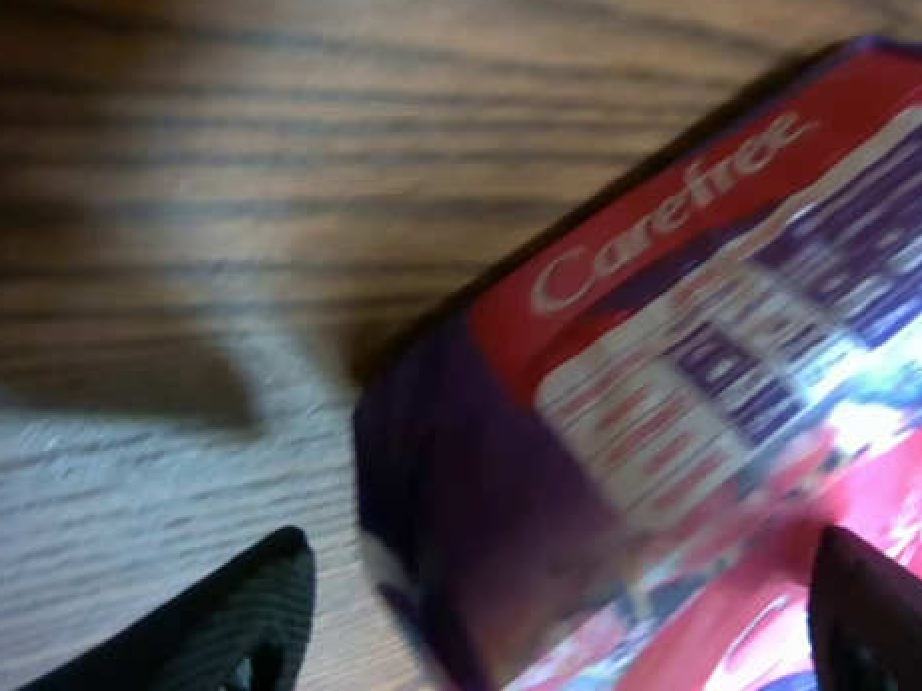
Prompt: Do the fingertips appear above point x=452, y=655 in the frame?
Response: Yes

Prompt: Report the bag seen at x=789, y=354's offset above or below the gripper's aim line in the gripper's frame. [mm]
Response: Up 34 mm

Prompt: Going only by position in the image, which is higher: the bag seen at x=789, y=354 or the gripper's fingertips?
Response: The bag seen at x=789, y=354

